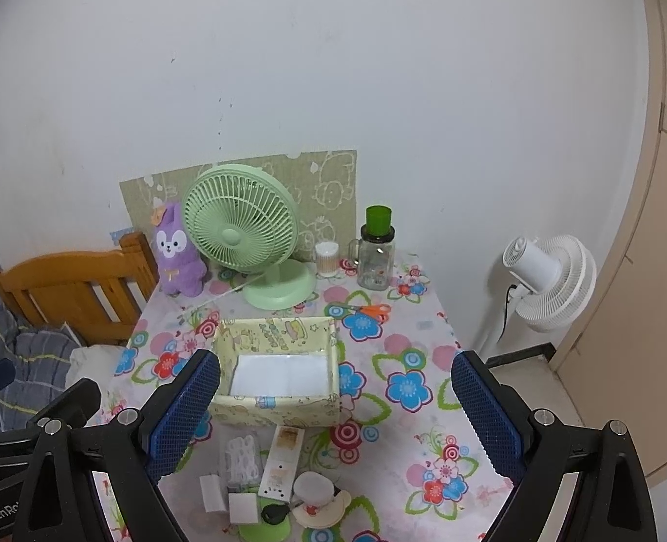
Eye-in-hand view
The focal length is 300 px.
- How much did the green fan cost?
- The photo can't show what the green fan cost.
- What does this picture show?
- A robot gripper reaches over a table with a flowery cover, which holds a green fan, a purple rabbit figure, a glass jar with a green lid, an open box and some small items, with a white fan standing to the right.
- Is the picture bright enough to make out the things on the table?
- Yes, the scene is lit well enough to make out the things on the table.
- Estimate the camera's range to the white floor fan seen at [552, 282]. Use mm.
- 650 mm
